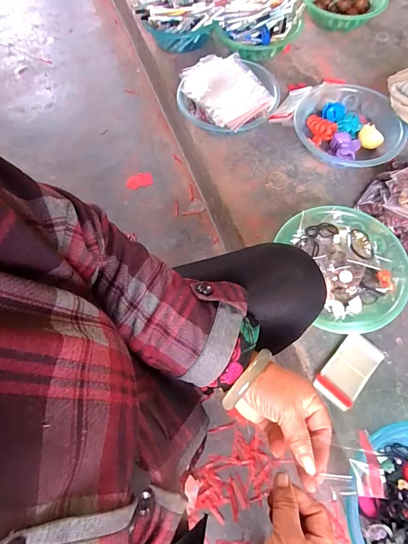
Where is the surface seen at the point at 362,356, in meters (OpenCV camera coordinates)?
(0.277, 0.147, 0.611)

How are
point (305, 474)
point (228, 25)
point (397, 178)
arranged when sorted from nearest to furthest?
point (305, 474)
point (397, 178)
point (228, 25)

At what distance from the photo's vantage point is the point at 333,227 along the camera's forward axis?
63.3 cm

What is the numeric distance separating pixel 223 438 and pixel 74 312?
1.992 feet

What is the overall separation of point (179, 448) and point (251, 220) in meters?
0.492

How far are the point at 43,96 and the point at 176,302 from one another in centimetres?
121.2

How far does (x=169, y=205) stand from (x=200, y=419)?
0.698 meters

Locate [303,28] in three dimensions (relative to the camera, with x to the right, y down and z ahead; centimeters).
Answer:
(27.1, -66.5, 88.9)

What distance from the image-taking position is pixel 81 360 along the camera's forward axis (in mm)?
225

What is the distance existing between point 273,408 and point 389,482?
0.330 m

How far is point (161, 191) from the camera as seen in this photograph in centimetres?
101.0

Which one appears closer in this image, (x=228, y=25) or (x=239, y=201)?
(x=239, y=201)

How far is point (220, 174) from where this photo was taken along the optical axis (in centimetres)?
78.3

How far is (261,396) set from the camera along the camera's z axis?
1.147 ft

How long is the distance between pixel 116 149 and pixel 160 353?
90.6 centimetres

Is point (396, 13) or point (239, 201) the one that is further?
point (396, 13)

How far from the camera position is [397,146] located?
0.696 m

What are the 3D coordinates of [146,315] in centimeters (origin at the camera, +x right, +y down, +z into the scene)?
(-5.8, 4.3, 34.9)

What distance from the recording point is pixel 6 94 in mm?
1269

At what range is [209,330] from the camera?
353 mm

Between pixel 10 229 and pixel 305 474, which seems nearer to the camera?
pixel 10 229

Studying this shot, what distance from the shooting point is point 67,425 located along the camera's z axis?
20.3 centimetres

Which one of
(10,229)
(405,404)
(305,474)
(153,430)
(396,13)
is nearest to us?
(10,229)
